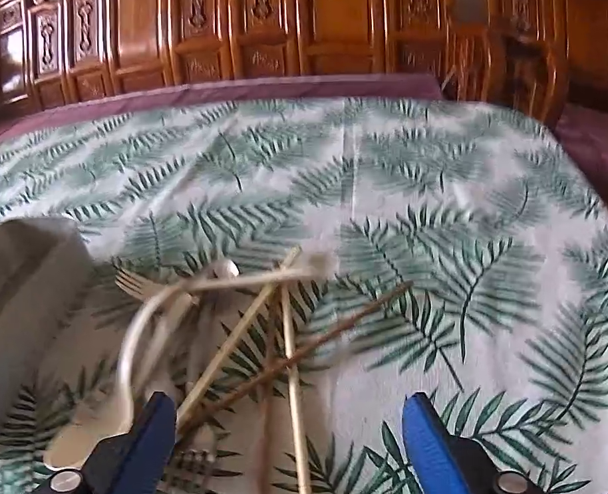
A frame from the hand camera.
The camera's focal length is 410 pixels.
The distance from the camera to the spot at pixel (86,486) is 6.5 cm.
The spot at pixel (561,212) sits 37.4 cm from the camera.
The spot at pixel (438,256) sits 32.4 cm from the camera.
